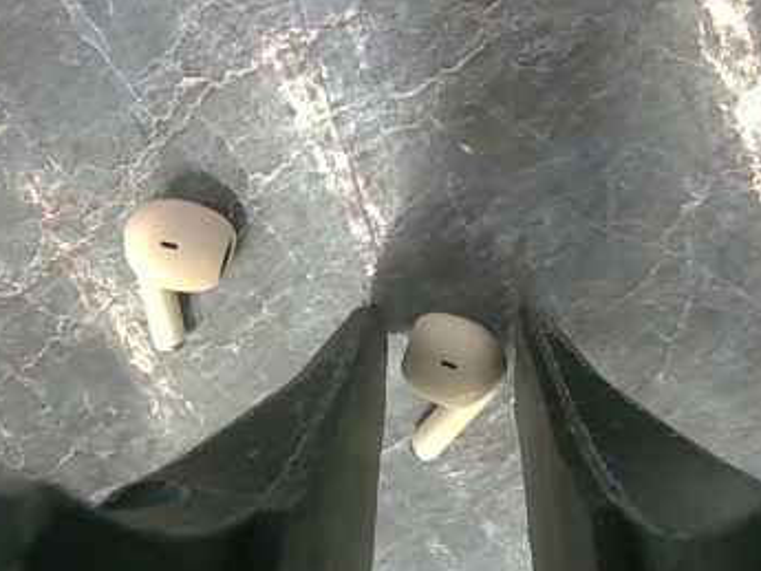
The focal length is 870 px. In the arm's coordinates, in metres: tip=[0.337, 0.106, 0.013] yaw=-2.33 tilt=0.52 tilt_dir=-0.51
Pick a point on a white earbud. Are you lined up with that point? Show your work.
White earbud: at (453, 358)
Where the gripper would land: (450, 329)
Offset right in the picture ≈ 0.001 m
Offset up in the picture ≈ -0.004 m
Picture right, in the arm's axes = (cos(yaw), sin(yaw)) = (cos(-2.33), sin(-2.33)) = (-0.688, -0.725)
Picture up, in the arm's axes = (-sin(yaw), cos(yaw)) = (0.725, -0.688)
Move = offset right × picture right + offset up × picture up = 0.001 × (-0.688, -0.725) + (-0.004) × (0.725, -0.688) = (-0.004, 0.002) m
Target = tip + move = (0.337, 0.106) + (-0.004, 0.002) = (0.333, 0.108) m
Length of the move = √((-0.004)² + 0.002²) = 0.004 m
Lined up (within 0.02 m)? 0.004 < 0.02, so yes
